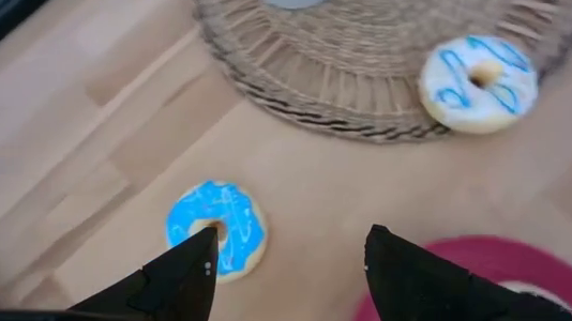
**If I drag the blue-iced donut near (x=217, y=205) straight toward the white donut near (x=479, y=77), which way does it move in the image, right or left?**
right

**To push the white donut near (x=479, y=77) toward the blue-iced donut near (x=217, y=205), which side of the white donut near (x=479, y=77) does my hand go on, left or right, from the camera's view?**
right

**Was the camera aimed too far right to have the red plate near (x=498, y=258) centred?**
no

**Is a right pan the correct fix for the red plate near (x=498, y=258) being off-centre?**
yes

